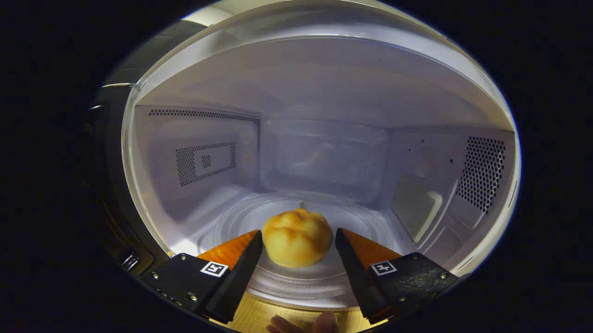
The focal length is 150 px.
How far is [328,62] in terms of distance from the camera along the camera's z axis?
75 millimetres

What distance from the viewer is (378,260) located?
0.080 metres

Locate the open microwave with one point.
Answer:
[319,92]

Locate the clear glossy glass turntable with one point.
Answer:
(278,277)

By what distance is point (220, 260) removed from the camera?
0.079m

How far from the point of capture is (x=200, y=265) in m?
0.062
